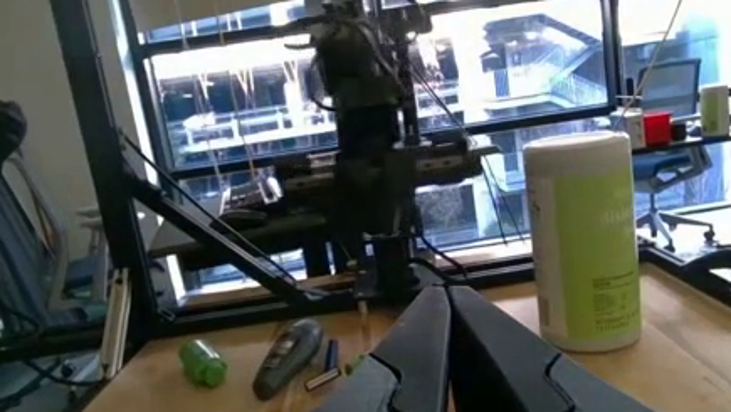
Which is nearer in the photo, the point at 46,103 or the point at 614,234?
the point at 614,234

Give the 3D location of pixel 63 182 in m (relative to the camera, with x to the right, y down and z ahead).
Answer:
(-1.743, -0.135, 3.250)

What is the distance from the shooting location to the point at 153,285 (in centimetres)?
76.7

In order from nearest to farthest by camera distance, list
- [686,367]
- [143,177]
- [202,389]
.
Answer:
[686,367] → [202,389] → [143,177]

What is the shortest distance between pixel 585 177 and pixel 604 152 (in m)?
0.029

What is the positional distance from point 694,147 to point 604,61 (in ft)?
4.722

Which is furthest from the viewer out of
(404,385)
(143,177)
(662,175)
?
(662,175)

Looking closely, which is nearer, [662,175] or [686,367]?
[686,367]

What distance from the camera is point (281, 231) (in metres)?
1.096

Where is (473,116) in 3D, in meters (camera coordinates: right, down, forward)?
(0.720, -0.590, 3.572)

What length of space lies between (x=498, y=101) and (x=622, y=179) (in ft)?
10.433

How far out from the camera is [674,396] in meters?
0.434

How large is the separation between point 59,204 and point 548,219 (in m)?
3.313

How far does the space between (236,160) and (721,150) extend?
318.0cm

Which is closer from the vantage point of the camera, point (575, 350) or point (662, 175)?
point (575, 350)

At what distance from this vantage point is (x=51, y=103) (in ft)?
10.489

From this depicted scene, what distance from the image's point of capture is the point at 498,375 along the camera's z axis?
0.069 meters

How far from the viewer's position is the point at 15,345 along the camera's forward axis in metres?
0.793

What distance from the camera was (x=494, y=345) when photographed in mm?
76

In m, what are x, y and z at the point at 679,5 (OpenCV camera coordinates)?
(2.033, -1.294, 3.364)

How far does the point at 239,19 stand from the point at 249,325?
3.016m

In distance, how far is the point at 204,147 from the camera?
358.2 centimetres

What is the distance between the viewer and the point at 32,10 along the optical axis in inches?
123.34
